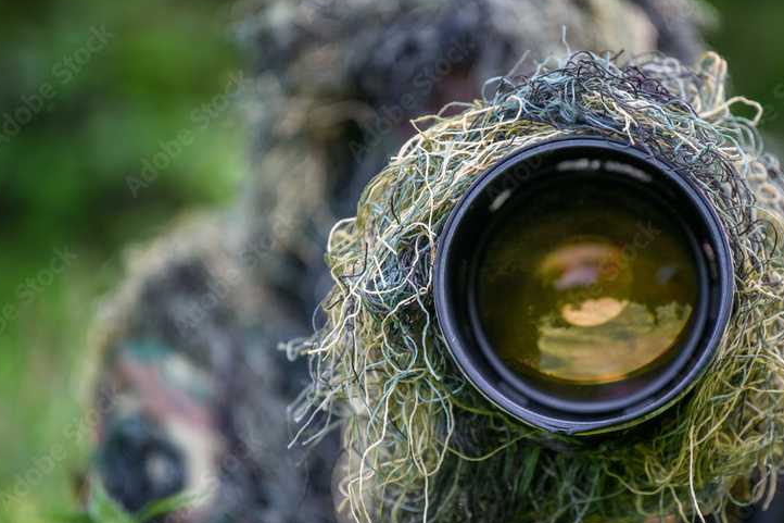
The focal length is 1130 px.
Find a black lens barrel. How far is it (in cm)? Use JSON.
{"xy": [548, 201], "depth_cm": 52.3}
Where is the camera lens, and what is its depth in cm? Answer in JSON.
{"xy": [582, 284], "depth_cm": 53.3}
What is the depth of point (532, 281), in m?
0.530
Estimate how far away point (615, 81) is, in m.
0.505
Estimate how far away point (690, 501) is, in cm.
52.8
